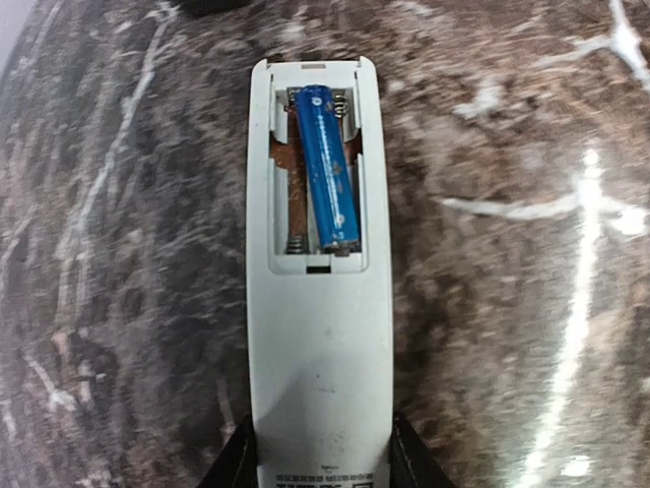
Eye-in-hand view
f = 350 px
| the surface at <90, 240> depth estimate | 15.2 cm |
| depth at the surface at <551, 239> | 8.5 cm |
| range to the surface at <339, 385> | 7.9 cm |
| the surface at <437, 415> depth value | 9.1 cm |
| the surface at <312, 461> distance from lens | 7.7 cm |
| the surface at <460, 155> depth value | 9.7 cm |
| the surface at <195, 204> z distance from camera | 12.9 cm |
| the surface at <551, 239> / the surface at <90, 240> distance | 19.5 cm |
